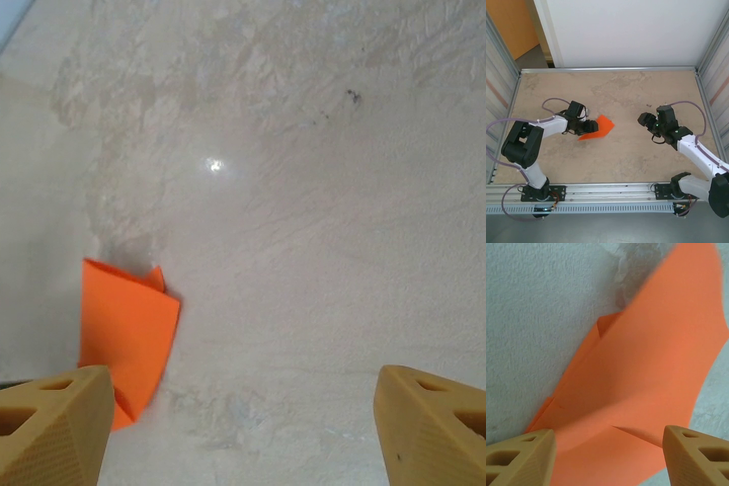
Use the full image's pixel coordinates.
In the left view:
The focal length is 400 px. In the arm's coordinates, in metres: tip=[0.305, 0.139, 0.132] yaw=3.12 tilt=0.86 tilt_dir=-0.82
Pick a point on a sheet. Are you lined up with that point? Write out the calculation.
Sheet: pixel (128, 329)
Spot straight below the gripper: (406, 333)
Offset right in the image ≈ -0.203 m
Offset up in the image ≈ -0.012 m
Image right, in the arm's axes = (cos(yaw), sin(yaw)) = (cos(3.12), sin(3.12)) = (-1.000, 0.022)
Image up, in the arm's axes = (-sin(yaw), cos(yaw)) = (-0.022, -1.000)
Move = offset right × image right + offset up × image up = -0.203 × (-1.000, 0.022) + (-0.012) × (-0.022, -1.000) = (0.203, 0.008) m
Goal = tip + move = (0.305, 0.139) + (0.203, 0.008) = (0.508, 0.147) m
Distance to move = √(0.203² + 0.008²) = 0.203 m
Lined up (within 0.02 m)? 0.203 ≥ 0.02, so no
